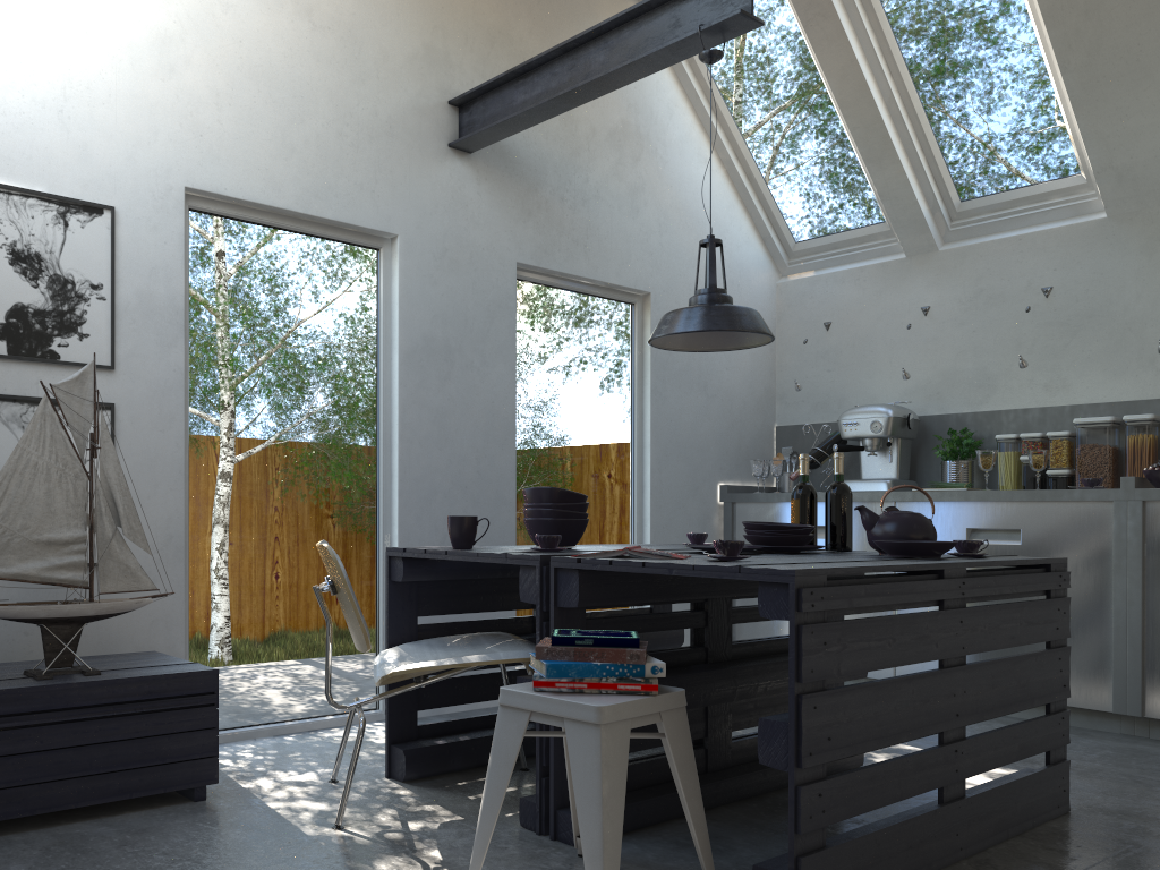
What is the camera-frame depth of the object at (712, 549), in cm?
314.6
